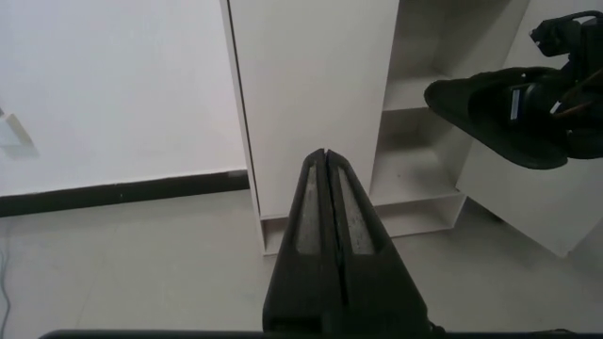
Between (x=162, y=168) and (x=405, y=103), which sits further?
(x=162, y=168)

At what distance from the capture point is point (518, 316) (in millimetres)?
504

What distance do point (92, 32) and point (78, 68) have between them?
0.069 metres

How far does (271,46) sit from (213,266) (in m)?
0.412

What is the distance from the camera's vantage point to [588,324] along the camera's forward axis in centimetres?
49.7

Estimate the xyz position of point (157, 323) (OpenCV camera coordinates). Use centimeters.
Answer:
(-23.5, 25.0, 50.2)

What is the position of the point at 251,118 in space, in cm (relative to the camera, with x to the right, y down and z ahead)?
(-6.4, -6.9, 39.6)

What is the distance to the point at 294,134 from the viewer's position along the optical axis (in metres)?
0.423

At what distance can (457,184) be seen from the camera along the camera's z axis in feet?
1.831

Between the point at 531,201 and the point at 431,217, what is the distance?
8.28 inches

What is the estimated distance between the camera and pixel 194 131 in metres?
0.618

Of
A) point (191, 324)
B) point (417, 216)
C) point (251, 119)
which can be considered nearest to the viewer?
point (251, 119)

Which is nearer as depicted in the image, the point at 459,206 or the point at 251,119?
the point at 251,119

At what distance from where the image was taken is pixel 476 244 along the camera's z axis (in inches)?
24.02

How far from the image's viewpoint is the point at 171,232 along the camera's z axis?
629mm

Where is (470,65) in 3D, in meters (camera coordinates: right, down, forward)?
(0.282, -0.177, 0.511)

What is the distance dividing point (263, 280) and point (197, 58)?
16.19 inches

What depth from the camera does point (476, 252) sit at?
0.595 m

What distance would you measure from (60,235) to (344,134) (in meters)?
0.614

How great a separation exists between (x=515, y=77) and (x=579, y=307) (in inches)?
18.65

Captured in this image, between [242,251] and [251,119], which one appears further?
[242,251]

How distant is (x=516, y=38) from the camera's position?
398 mm

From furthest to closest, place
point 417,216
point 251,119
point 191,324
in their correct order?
1. point 417,216
2. point 191,324
3. point 251,119
